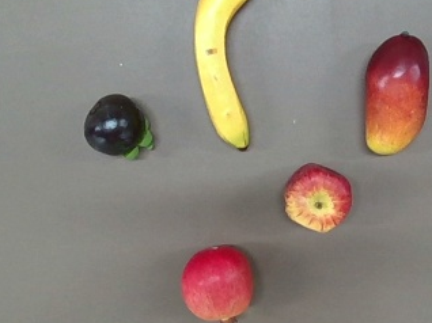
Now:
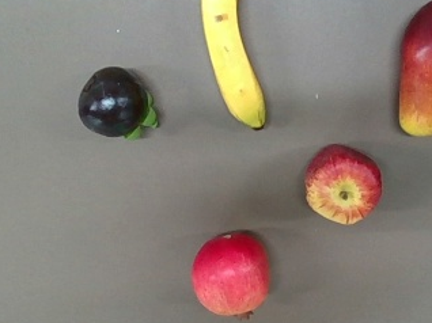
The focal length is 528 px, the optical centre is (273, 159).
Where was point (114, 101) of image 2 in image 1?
[117, 122]
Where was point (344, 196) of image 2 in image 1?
[318, 205]
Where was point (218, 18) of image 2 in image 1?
[208, 51]
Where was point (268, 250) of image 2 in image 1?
[251, 262]
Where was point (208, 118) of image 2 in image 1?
[199, 141]
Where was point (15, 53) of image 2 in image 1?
[30, 83]
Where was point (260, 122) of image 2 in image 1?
[244, 143]
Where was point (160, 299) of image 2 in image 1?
[151, 311]
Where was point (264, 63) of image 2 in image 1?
[248, 92]
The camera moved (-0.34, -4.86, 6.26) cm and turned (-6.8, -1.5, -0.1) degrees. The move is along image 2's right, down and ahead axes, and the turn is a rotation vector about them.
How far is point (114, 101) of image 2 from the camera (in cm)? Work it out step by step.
Same point in image 1: (117, 122)
Lens distortion: small
With the camera's turn undone = (117, 122) rotated by (6.8, 1.5, 0.1) degrees = (130, 58)
Disparity in y = 58 - 101 = -43 px
Pixels from centre = 58 - 159 = -101 px
Depth = (focal length * move down - pixels from centre * move ahead) / disparity = (528 * (-4.86) - (-101) * 6.26) / (-43) = (-2566.08 - (-632.26)) / (-43) = -1933.82 / (-43) = 45.0 cm
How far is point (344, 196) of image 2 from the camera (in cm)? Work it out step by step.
Same point in image 1: (318, 205)
Lens distortion: small
With the camera's turn undone = (318, 205) rotated by (6.8, 1.5, 0.1) degrees = (332, 142)
Disparity in y = 142 - 196 = -54 px
Pixels from centre = 142 - 159 = -17 px
Depth = (focal length * move down - pixels from centre * move ahead) / disparity = (528 * (-4.86) - (-17) * 6.26) / (-54) = (-2566.08 - (-106.42)) / (-54) = -2459.66 / (-54) = 45.5 cm
